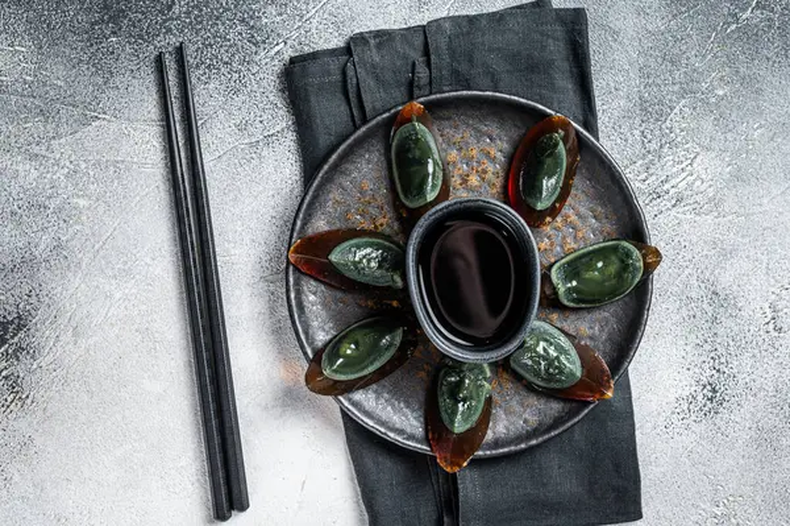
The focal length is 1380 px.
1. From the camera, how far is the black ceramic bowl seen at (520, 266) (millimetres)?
662 millimetres
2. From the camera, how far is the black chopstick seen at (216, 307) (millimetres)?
725 millimetres
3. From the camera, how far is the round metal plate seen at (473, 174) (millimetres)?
690 millimetres
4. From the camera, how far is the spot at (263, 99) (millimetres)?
747 millimetres
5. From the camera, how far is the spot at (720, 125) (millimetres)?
752 millimetres
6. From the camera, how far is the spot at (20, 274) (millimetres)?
746 millimetres
